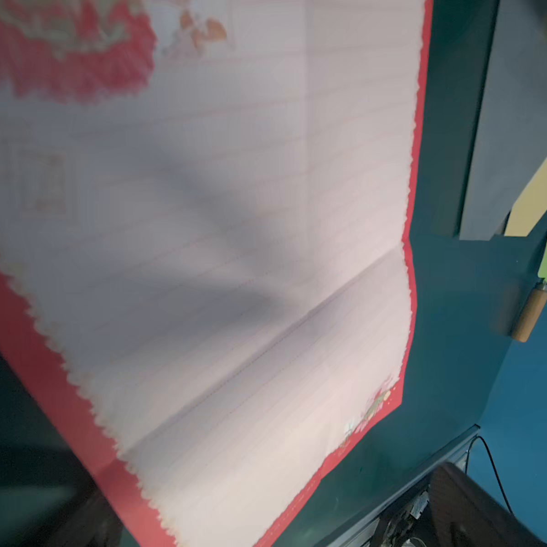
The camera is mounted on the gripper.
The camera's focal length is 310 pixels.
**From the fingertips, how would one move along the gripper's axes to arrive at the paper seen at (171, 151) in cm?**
Left by 2.5 cm / up by 8.3 cm / forward by 1.5 cm.

